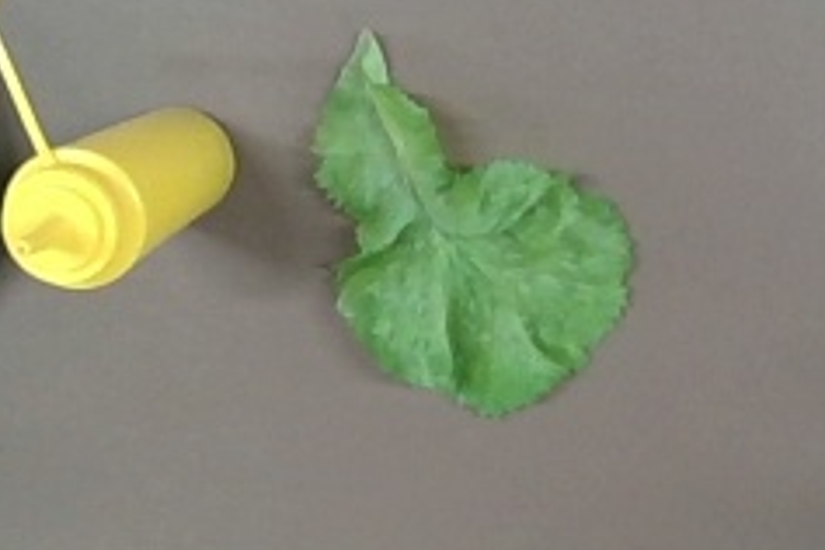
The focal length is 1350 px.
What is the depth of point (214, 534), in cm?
61.3
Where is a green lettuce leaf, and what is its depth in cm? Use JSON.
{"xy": [489, 276], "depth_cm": 57.5}
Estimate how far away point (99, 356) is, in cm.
59.7
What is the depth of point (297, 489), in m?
0.608
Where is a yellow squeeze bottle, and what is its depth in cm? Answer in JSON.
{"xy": [92, 203], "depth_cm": 43.1}
